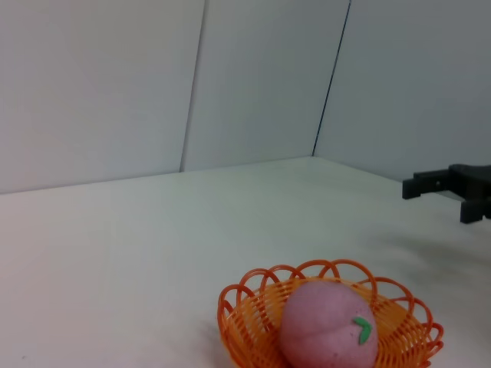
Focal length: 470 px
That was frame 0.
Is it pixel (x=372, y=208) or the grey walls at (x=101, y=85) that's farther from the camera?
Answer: pixel (x=372, y=208)
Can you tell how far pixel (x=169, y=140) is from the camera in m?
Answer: 0.643
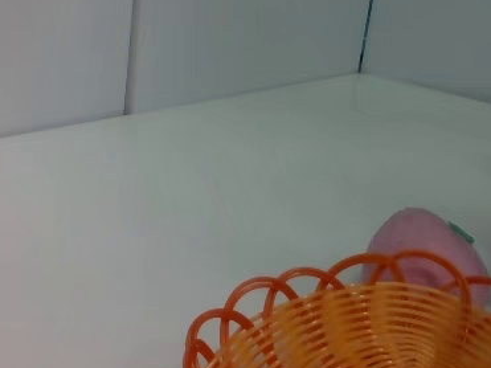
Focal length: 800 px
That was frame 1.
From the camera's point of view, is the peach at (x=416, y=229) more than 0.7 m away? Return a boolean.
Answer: False
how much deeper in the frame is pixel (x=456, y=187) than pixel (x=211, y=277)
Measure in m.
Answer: 0.172
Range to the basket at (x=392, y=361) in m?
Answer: 0.340
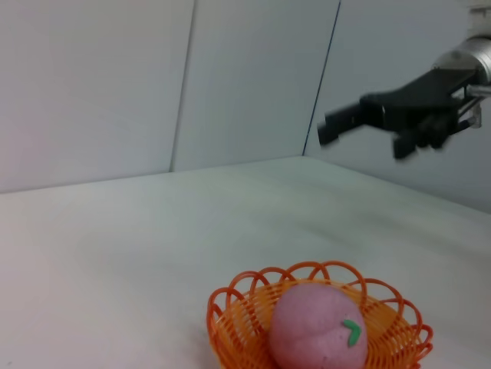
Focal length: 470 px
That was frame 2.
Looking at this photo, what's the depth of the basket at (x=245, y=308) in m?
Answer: 0.321
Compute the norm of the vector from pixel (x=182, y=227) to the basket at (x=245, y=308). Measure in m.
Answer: 0.193
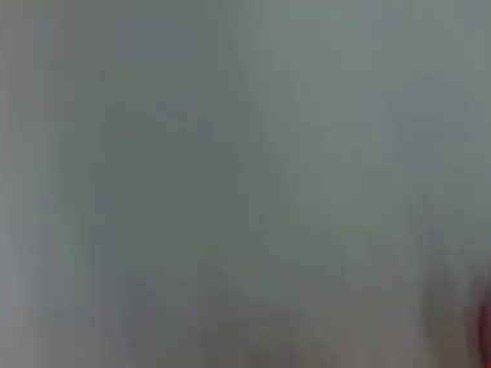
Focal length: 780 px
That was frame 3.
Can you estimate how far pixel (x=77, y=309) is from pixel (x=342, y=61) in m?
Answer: 0.152
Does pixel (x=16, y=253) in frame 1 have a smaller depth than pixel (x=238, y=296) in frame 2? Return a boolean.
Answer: False
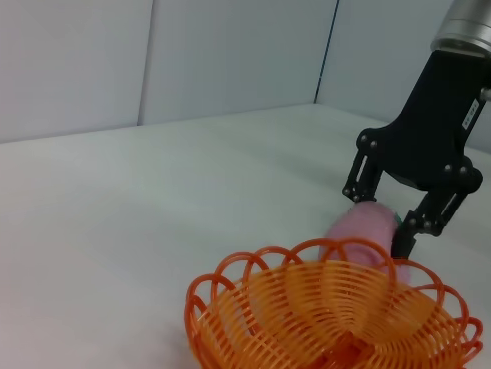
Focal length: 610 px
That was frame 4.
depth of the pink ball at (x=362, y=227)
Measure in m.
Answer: 0.402
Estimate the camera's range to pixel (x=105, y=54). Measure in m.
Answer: 0.592
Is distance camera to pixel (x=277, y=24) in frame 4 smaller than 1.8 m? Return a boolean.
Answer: True
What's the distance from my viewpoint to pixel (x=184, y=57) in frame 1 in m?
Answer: 0.695
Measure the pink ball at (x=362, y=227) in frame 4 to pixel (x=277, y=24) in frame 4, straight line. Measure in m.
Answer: 0.447
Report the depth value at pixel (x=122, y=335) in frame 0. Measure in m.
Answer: 0.310
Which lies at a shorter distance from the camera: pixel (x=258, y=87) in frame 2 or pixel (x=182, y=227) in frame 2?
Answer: pixel (x=182, y=227) in frame 2
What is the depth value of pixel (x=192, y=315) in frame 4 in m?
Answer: 0.282
